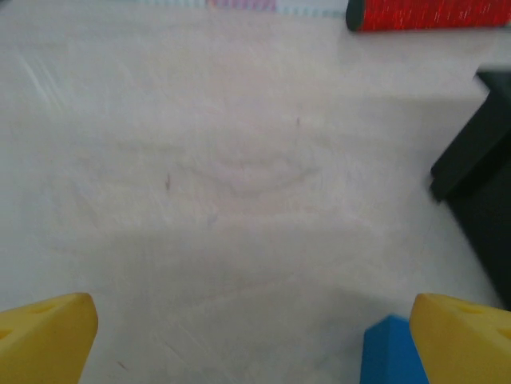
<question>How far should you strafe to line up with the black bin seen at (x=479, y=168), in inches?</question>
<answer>Right by 5 inches.</answer>
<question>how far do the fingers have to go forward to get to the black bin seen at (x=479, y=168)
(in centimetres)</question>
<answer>10 centimetres.</answer>
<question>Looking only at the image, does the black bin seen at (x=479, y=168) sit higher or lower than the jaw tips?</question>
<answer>Higher.</answer>
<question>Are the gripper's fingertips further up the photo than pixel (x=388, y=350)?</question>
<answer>Yes.</answer>
